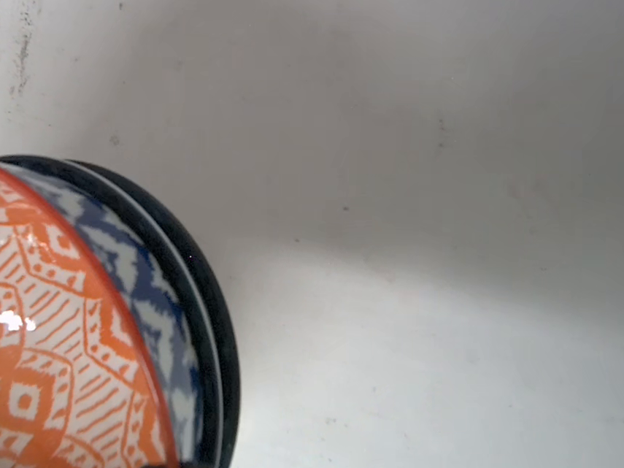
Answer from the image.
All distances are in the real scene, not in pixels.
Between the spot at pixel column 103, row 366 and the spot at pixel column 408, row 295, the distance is 101 mm.
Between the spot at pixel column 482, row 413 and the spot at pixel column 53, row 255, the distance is 140 mm.
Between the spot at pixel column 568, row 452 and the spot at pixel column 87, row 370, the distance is 145 mm.
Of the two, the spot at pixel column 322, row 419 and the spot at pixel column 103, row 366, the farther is the spot at pixel column 322, row 419.
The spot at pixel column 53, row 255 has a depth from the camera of 131 mm.
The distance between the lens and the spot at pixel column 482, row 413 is 177 mm.
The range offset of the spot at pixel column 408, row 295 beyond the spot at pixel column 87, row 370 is 36 mm.
